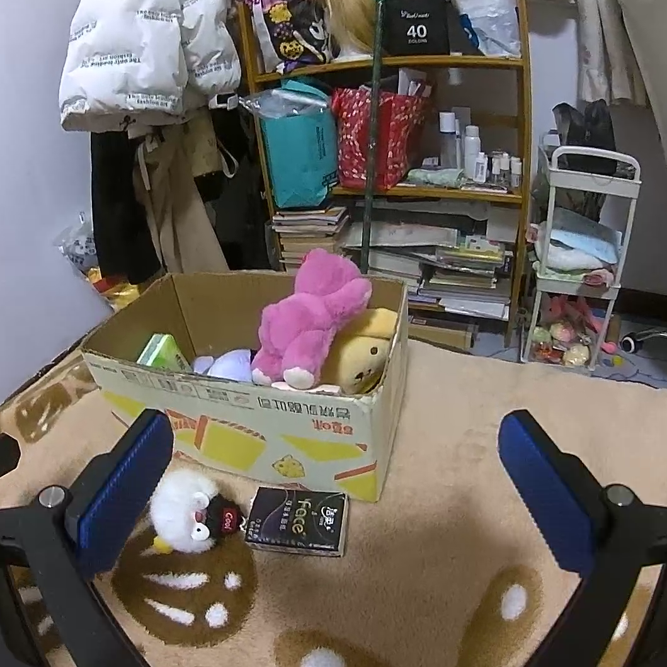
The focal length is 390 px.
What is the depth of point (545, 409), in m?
0.315
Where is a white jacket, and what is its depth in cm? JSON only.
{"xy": [150, 43], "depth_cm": 62.0}
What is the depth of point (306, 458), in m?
0.244
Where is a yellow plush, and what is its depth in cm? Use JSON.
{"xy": [360, 350], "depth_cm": 30.8}
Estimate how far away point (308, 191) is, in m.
0.966
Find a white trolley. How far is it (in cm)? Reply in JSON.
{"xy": [559, 179], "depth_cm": 62.2}
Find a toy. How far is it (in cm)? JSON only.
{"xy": [297, 330], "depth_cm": 26.5}
